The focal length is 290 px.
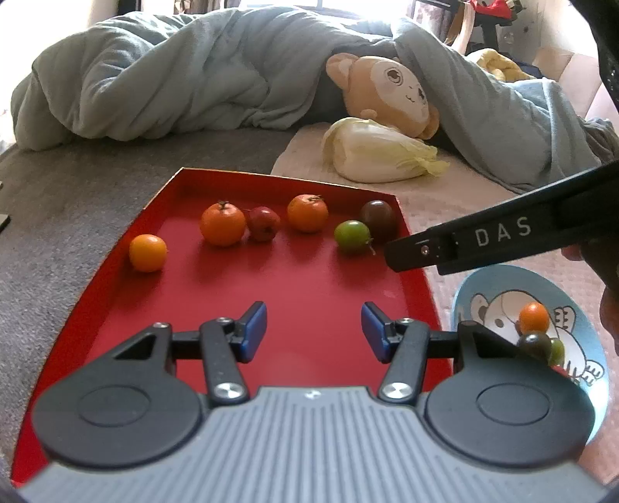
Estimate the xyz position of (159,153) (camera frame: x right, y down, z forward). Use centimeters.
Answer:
(-23.7, -12.9, 38.5)

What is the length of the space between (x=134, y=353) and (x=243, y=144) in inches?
15.98

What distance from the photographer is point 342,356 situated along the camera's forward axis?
184 millimetres

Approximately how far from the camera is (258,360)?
0.567ft

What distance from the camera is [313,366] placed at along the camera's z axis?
176 mm

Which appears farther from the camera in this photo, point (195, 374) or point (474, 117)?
point (474, 117)

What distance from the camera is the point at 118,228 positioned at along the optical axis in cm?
24.8

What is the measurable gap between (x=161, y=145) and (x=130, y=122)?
0.236 ft

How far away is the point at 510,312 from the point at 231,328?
0.865ft

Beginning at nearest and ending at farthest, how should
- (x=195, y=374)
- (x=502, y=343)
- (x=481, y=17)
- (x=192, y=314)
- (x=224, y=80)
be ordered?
1. (x=502, y=343)
2. (x=195, y=374)
3. (x=192, y=314)
4. (x=224, y=80)
5. (x=481, y=17)

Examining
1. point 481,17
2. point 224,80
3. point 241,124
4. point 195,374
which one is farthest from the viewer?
point 481,17

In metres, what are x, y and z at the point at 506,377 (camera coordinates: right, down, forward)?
(0.051, 0.037, 0.057)

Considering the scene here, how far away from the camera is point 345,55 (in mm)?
430

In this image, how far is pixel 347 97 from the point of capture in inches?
17.78

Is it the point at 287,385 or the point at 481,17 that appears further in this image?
the point at 481,17

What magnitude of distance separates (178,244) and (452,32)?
1.80 meters

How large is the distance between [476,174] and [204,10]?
2300 millimetres

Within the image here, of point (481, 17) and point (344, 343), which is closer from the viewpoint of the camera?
point (344, 343)

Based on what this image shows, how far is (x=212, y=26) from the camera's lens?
0.39 metres

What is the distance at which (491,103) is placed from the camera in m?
0.46

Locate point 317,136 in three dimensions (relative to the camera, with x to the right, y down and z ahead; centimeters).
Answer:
(0.6, -17.6, 48.3)

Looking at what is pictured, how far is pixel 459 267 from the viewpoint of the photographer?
3.72 inches

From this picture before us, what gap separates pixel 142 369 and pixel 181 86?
43.5 cm
